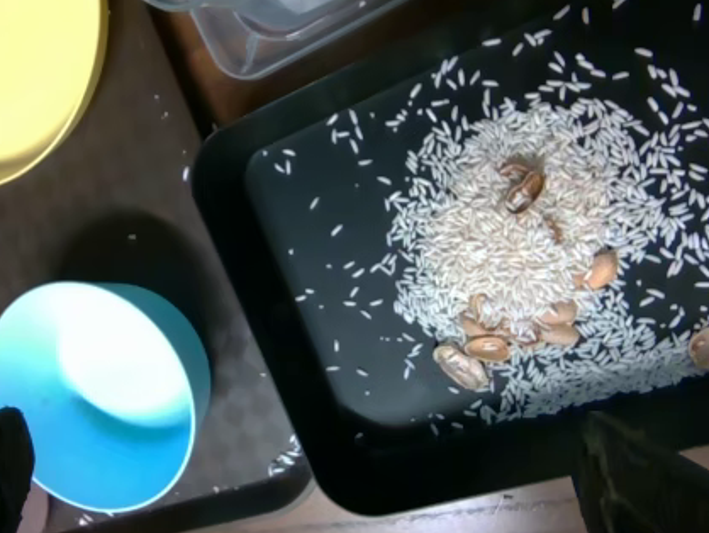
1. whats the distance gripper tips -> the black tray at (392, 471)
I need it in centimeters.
19.8
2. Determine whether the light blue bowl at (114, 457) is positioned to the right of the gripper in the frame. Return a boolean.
False
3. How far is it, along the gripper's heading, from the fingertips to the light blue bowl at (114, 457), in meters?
0.159
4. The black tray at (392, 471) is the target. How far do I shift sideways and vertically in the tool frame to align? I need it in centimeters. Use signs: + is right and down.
[4.8, 13.9]
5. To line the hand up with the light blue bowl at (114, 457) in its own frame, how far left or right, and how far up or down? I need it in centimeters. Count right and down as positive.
[-10.2, 15.7]
